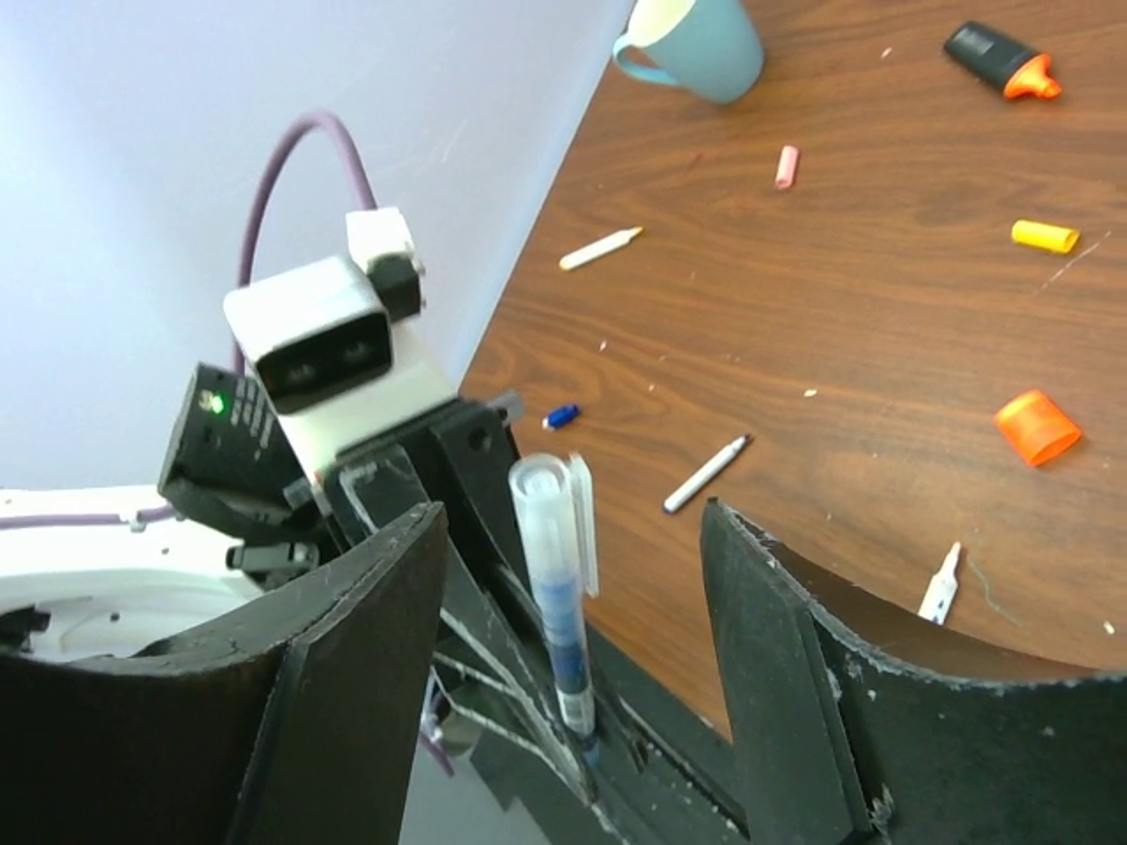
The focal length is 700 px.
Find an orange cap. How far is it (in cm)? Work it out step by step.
Position in the image: (1034, 426)
Endpoints: (1013, 400), (1060, 453)
Apparent size = √((1060 - 1013)² + (453 - 400)²) = 71 px
Physical size ≈ 3.4 cm
Distance = focal length · physical size / apparent size = 700 · 3.4 / 71 = 33.5 cm
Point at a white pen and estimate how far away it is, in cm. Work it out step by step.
Position in the image: (726, 456)
Endpoints: (665, 510), (749, 434)
Apparent size = √((749 - 665)² + (510 - 434)²) = 113 px
Physical size ≈ 8.4 cm
Distance = focal length · physical size / apparent size = 700 · 8.4 / 113 = 52.0 cm
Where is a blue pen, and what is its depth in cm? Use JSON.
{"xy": [553, 500], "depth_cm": 13.5}
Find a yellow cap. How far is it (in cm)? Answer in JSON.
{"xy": [1043, 236], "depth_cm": 38.2}
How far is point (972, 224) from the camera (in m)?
0.423
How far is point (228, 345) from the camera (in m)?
0.713
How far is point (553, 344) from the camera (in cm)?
71.5
